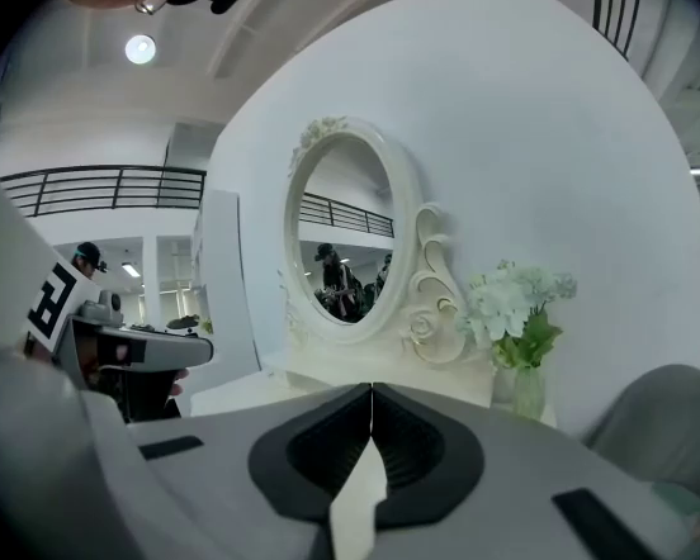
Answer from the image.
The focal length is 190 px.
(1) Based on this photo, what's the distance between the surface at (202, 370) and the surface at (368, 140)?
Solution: approx. 1.421 m
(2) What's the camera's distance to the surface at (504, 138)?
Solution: approx. 0.250 m
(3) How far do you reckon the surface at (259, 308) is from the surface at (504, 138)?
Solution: approx. 1.250 m
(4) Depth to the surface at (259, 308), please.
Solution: approx. 1.082 m
